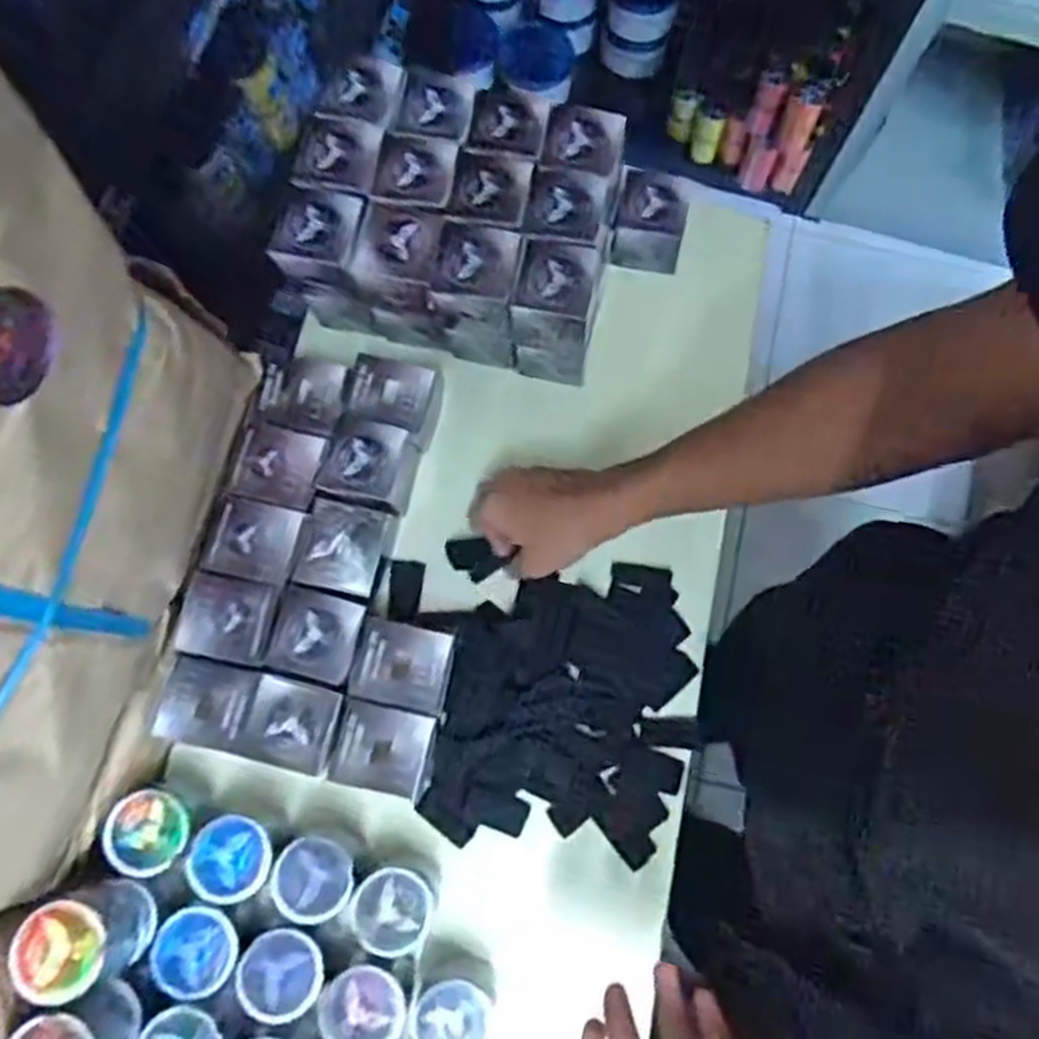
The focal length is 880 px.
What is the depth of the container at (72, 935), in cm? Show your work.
Edge pixels: (9, 981), (154, 898)
True size ≈ 10.7 cm
Size in the image = √((154 − 9)² + (981 − 898)²) = 167 px
Depth = focal length × true size ÷ size in the image = 880 × 10.7 ÷ 167 = 56.4 cm
